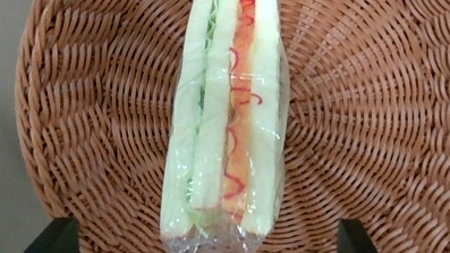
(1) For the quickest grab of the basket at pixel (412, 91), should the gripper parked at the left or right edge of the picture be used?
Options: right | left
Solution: right
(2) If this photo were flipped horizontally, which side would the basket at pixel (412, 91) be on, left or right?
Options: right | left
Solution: left
